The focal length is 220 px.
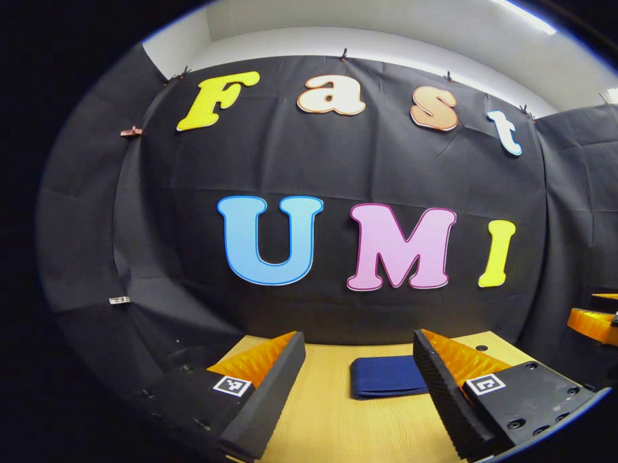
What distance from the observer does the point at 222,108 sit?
0.67 m

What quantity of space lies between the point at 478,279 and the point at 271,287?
0.76 metres

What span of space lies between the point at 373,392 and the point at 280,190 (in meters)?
0.74

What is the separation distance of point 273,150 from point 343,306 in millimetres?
629

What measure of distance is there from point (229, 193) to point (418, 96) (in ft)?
2.77

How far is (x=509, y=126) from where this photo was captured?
0.59 metres

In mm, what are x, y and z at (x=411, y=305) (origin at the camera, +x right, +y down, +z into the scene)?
(345, 297, 655)

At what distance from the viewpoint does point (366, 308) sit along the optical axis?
678mm

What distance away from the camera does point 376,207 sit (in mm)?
642

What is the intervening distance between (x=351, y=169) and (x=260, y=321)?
2.262ft

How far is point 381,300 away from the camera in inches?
26.07

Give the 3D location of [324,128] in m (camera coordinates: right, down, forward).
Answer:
(0.037, -0.404, 0.675)

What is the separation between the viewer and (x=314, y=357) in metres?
0.70

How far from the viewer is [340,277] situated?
66.6cm

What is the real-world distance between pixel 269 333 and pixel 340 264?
43.5 cm

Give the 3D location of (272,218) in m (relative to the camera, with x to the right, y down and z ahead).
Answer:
(-0.115, -0.045, 0.671)

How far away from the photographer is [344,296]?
0.67 metres

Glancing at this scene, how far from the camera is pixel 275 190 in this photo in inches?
26.47
